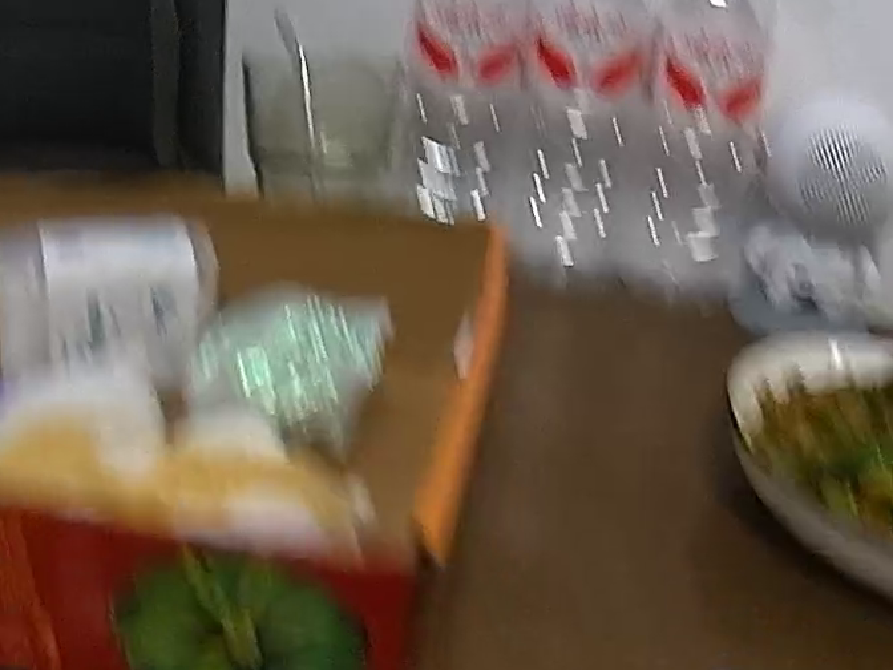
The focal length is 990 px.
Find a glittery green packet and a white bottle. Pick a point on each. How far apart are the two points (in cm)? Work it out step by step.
Glittery green packet: at (291, 354), depth ≈ 32.3 cm
White bottle: at (594, 53), depth ≈ 46.0 cm
Difference across the image ≈ 21.6 cm
Depth difference = 46.0 − 32.3 = 13.7 cm
Total distance = √(difference across the image² + depth difference²) = √(21.6² + 13.7²) = 25.6 cm
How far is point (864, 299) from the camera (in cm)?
49.7
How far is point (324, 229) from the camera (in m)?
0.399
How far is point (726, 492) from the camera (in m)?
0.357
